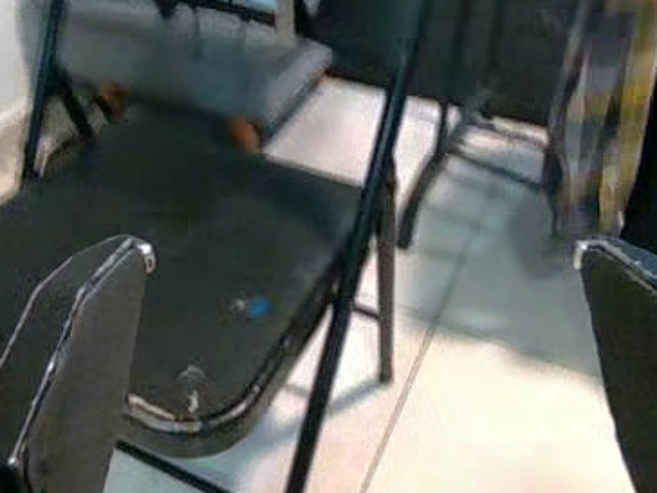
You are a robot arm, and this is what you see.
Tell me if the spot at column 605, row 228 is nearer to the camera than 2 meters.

Yes

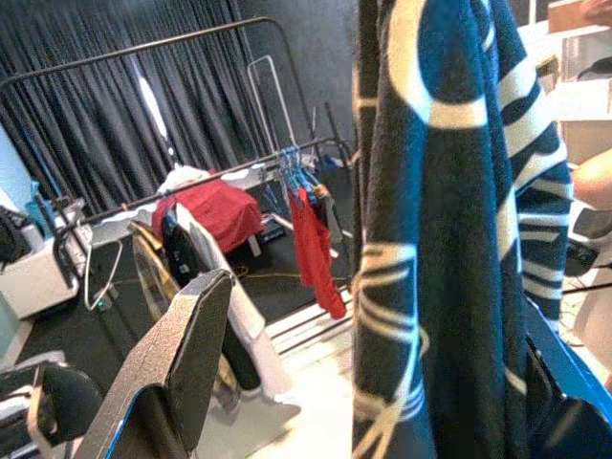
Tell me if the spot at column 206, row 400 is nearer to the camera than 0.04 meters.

No

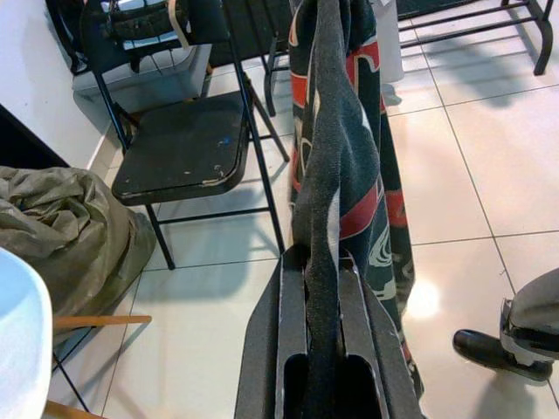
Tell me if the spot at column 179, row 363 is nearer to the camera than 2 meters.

Yes

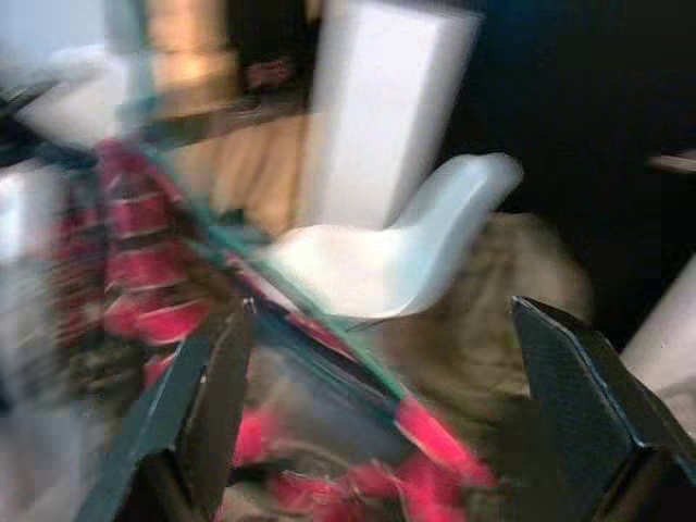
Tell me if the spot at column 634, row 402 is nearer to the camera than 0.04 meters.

No

